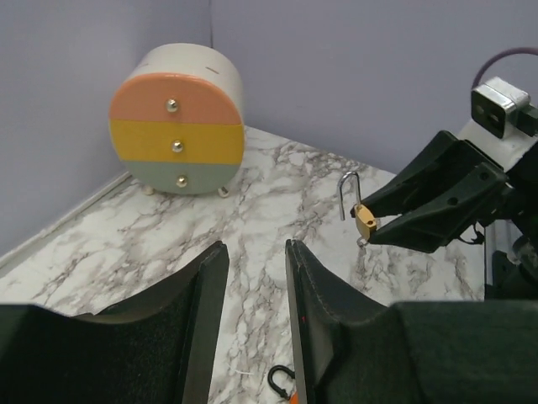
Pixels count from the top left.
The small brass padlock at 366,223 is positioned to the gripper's right.
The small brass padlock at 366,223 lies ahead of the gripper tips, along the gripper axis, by 0.101 m.
